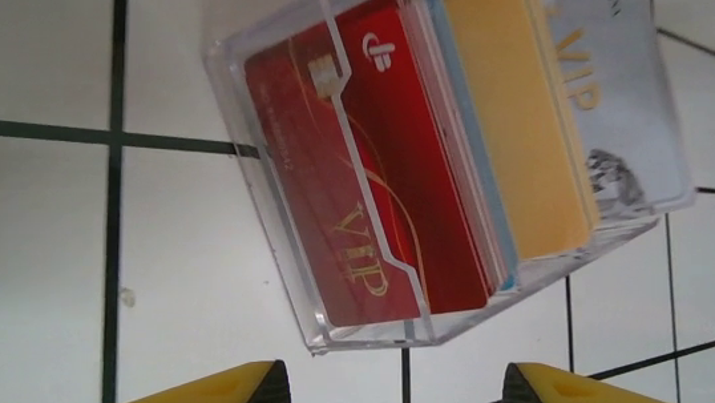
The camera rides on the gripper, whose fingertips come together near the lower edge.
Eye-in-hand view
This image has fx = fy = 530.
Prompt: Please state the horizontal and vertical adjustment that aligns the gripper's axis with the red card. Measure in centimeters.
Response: Left: 0.8 centimeters / up: 1.4 centimeters.

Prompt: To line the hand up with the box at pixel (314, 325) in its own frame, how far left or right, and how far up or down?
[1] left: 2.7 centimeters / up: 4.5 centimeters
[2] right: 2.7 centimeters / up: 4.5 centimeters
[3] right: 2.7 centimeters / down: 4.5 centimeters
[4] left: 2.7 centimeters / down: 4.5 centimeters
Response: 4

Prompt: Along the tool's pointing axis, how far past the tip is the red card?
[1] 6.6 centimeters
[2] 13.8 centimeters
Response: 1

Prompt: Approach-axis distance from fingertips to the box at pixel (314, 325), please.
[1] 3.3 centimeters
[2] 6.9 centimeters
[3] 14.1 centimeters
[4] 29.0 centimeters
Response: 2

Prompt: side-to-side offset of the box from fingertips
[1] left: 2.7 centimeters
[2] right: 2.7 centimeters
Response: 1

